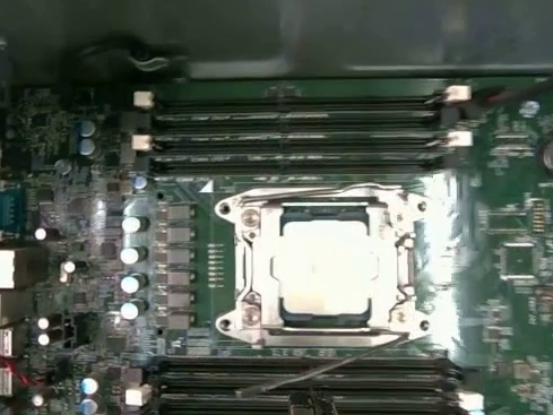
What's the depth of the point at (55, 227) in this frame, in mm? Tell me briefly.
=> About 218 millimetres.
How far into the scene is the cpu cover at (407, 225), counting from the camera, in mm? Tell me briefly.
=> I'd estimate 213 millimetres.
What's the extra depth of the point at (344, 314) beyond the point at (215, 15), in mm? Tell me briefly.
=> Depth difference is 51 millimetres.
